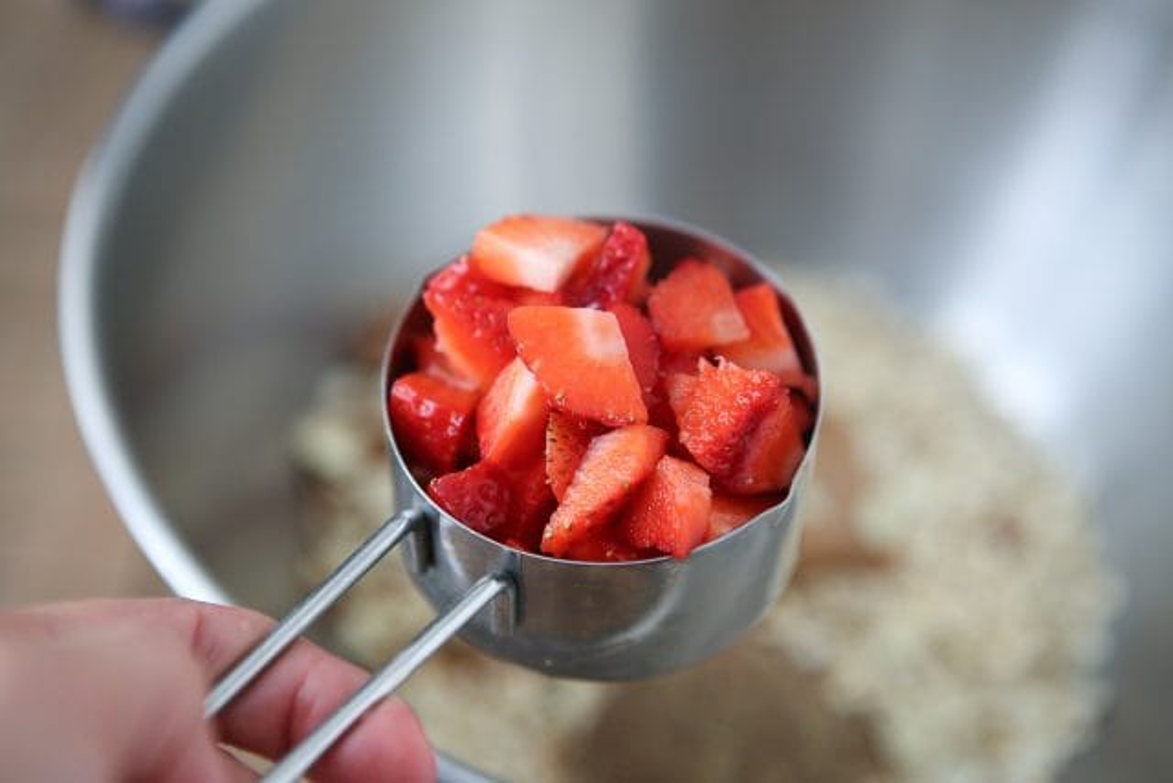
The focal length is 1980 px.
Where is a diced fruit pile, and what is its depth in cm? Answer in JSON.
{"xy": [600, 395], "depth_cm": 31.9}
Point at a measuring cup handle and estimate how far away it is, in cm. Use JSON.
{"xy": [310, 609], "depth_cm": 31.2}
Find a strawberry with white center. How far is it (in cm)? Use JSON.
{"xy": [580, 362], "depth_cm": 31.9}
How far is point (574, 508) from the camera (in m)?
0.312
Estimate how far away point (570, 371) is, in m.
0.318
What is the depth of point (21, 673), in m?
0.276
